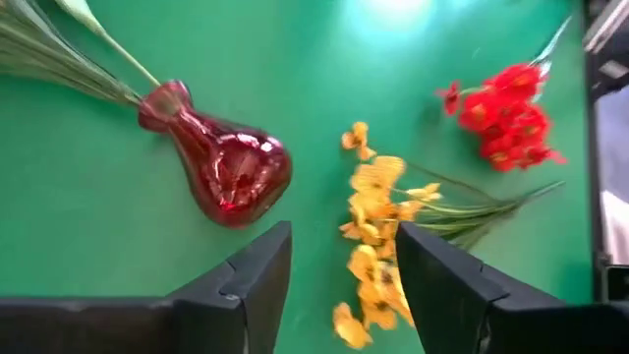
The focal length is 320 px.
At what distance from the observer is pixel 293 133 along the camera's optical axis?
0.897 feet

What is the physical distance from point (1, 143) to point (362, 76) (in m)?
0.283

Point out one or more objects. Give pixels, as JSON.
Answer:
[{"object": "yellow spray", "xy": [378, 231]}]

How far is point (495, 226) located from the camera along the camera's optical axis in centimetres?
31.3

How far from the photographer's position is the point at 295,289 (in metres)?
0.243

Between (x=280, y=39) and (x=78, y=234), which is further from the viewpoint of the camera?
(x=280, y=39)

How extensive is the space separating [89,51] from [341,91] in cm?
20.5

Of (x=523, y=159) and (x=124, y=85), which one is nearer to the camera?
(x=124, y=85)

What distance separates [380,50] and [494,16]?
0.183 m

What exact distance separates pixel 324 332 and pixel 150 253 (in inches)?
5.50

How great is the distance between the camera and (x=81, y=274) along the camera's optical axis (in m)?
0.205

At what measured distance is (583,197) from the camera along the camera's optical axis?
1.177 feet

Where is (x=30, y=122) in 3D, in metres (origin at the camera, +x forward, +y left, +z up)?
(0.217, 0.198, 0.040)

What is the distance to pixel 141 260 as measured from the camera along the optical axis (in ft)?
0.713

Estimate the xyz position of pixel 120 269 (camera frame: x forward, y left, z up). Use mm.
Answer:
(212, 133, -60)

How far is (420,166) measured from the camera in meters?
0.304

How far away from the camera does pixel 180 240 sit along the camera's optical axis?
8.96 inches
